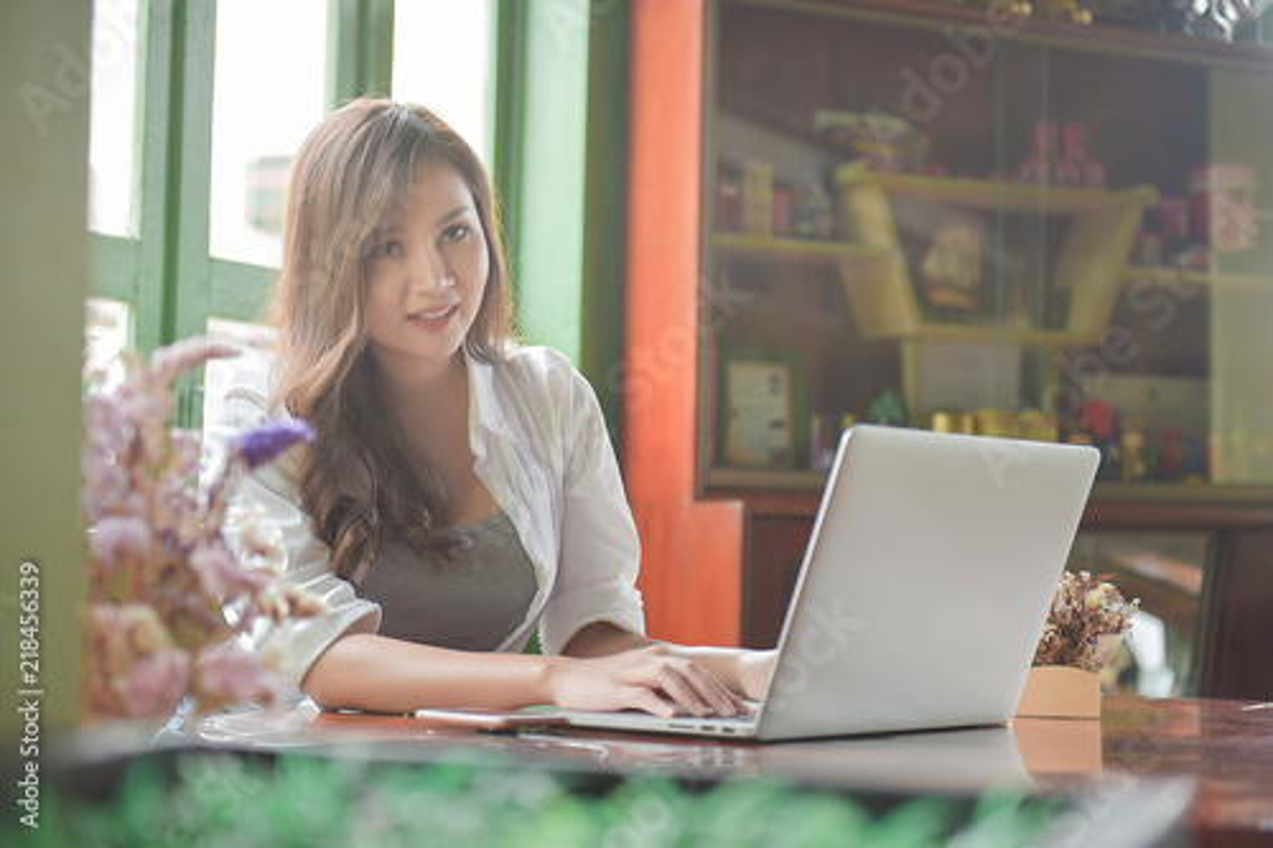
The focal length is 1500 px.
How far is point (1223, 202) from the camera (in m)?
3.654
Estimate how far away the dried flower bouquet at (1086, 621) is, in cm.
160.3
